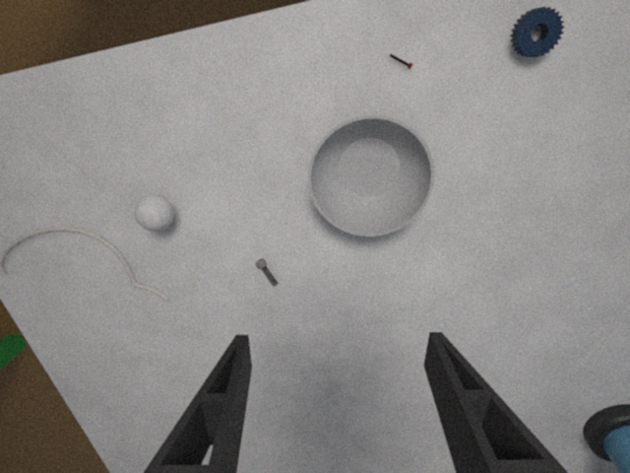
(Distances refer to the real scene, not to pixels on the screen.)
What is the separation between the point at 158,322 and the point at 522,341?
46.0cm

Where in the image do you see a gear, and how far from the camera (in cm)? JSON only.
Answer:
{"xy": [546, 36], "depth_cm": 31.9}

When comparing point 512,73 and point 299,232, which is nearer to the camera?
point 512,73

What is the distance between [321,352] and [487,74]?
36.8 centimetres

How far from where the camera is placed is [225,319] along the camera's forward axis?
500 millimetres

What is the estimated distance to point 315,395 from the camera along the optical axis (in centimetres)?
54.3

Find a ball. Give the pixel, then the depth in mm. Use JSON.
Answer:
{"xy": [154, 213], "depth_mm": 402}

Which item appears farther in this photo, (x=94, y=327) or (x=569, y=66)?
(x=94, y=327)

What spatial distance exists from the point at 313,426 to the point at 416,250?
320mm

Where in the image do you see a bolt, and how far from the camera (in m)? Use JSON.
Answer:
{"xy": [402, 61], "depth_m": 0.348}

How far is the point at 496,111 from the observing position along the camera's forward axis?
1.183 ft

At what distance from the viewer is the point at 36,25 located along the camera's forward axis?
1.089 m

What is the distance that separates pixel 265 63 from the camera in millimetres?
363

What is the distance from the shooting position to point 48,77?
0.389m

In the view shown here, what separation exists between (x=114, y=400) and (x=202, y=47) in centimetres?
52.3

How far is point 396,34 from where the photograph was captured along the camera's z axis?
0.342 metres

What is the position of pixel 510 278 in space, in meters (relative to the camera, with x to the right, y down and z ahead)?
(0.219, 0.047, 0.433)

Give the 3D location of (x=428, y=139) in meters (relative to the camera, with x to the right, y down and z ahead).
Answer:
(0.111, -0.095, 0.378)

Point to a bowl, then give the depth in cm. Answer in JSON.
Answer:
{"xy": [371, 175], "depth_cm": 39.5}

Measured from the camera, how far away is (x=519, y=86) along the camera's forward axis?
350 mm

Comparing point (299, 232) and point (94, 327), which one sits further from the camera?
point (94, 327)
